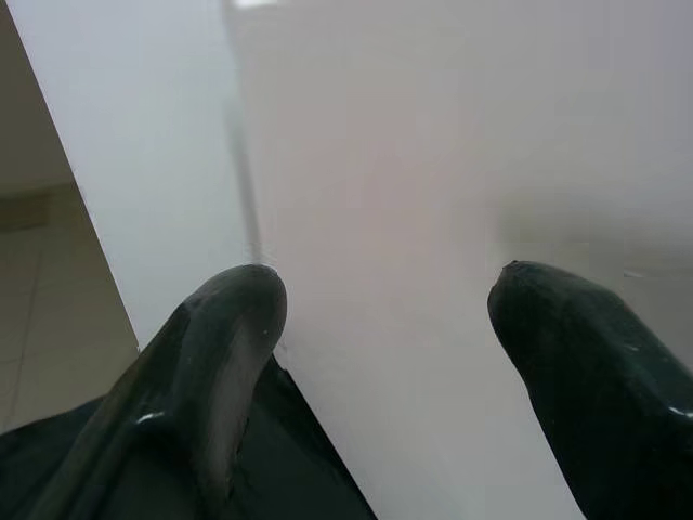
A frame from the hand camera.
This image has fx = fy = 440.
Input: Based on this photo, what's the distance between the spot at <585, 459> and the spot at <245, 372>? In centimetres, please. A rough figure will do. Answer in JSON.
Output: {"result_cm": 6}
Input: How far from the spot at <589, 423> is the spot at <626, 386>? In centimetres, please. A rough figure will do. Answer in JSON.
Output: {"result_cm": 1}
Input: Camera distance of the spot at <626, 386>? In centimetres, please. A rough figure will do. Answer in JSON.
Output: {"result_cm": 6}
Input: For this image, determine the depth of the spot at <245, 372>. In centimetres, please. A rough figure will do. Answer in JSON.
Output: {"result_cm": 8}
